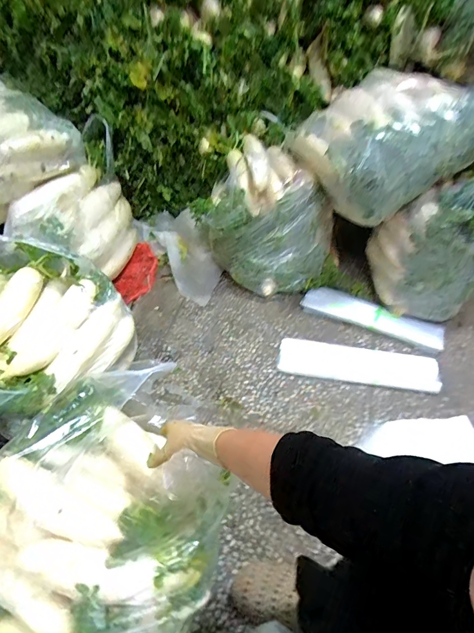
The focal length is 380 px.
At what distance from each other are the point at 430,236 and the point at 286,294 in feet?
1.372

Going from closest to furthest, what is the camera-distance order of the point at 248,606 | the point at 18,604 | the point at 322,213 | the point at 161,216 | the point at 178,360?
the point at 18,604 → the point at 248,606 → the point at 178,360 → the point at 322,213 → the point at 161,216

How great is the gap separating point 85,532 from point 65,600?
0.082 meters

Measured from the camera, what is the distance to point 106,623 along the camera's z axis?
1.702 feet

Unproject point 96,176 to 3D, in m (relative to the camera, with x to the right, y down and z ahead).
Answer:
(-0.419, -0.419, 1.129)

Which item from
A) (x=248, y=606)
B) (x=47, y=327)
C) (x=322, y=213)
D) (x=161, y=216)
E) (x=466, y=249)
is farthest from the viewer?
(x=161, y=216)

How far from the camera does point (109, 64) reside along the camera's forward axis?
1.100 m

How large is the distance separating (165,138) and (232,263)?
0.469 m

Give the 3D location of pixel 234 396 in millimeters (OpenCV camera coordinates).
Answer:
(-6, 205, 973)

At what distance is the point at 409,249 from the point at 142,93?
897mm

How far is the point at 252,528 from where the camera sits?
77.2 centimetres

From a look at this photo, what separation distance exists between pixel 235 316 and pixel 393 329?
1.497 ft

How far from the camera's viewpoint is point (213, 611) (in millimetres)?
682

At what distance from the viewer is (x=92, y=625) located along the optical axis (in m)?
0.513

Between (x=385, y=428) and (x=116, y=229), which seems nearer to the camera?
(x=385, y=428)

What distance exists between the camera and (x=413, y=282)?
101.1 cm

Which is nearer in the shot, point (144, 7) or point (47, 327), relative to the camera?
point (47, 327)

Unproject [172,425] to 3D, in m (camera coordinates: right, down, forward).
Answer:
(-0.114, 0.193, 0.667)

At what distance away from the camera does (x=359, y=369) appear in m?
0.998

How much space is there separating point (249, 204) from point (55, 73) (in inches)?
29.38

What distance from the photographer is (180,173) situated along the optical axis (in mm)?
1315

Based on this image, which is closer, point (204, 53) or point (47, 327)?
point (47, 327)

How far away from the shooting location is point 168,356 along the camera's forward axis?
1.055 m
